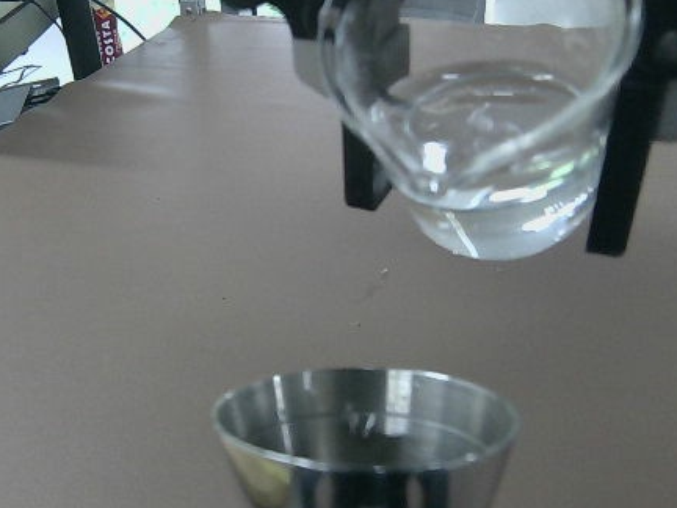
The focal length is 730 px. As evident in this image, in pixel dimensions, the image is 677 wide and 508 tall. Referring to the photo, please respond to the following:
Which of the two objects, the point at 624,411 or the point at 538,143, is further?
the point at 624,411

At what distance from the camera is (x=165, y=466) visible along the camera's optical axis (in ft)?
1.180

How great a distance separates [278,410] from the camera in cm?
13.1

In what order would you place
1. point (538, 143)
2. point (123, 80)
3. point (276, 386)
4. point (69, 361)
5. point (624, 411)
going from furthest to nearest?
point (123, 80)
point (69, 361)
point (624, 411)
point (538, 143)
point (276, 386)

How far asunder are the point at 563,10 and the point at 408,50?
35 mm

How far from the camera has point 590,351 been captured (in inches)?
17.22

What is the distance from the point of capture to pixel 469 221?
172mm

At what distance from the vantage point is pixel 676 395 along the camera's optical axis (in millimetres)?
403

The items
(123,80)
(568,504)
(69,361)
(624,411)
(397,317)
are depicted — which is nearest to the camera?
(568,504)

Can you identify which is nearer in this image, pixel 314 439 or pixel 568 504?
pixel 314 439

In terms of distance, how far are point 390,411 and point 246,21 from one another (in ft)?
3.691

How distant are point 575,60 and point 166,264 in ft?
1.368

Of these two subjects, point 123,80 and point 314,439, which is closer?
point 314,439

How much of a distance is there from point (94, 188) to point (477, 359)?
0.386m

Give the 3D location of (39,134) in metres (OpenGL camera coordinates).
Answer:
(-0.317, 0.127, -0.762)

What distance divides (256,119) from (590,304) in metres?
0.432

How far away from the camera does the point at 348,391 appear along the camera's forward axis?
0.137m

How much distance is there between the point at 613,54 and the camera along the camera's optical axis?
15.0 cm

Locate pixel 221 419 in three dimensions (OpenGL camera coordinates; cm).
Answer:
(-1.9, -2.6, -11.4)

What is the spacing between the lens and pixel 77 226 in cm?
58.2

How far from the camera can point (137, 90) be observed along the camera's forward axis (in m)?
0.885

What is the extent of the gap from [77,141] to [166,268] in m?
0.291

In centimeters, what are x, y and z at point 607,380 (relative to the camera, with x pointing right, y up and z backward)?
(15.0, -7.1, -41.5)
